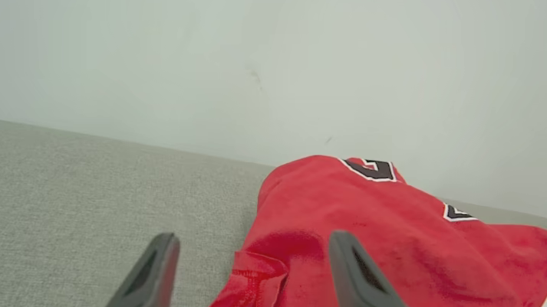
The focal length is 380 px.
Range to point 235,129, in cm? roughly 64.8 cm
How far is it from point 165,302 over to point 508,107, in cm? roughly 81.2 cm
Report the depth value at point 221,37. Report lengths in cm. roughly 58.5 cm
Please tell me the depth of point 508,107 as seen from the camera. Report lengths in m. roughly 0.742 m
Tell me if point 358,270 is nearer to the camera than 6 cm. nope
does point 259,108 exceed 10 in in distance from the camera yep
